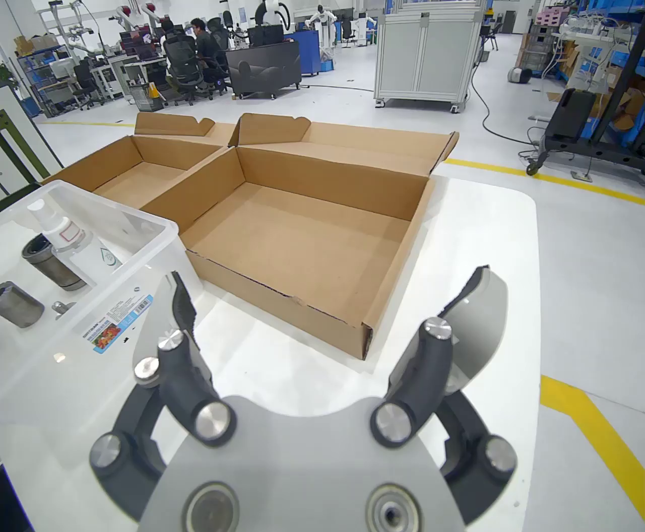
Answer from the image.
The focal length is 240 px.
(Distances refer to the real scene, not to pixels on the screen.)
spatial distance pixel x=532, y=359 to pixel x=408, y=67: 3.206 meters
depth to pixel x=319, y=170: 0.357 meters
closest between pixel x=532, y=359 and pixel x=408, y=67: Pixel x=532, y=359
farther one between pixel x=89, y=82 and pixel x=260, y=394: Pixel x=89, y=82
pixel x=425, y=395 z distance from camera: 0.066 meters
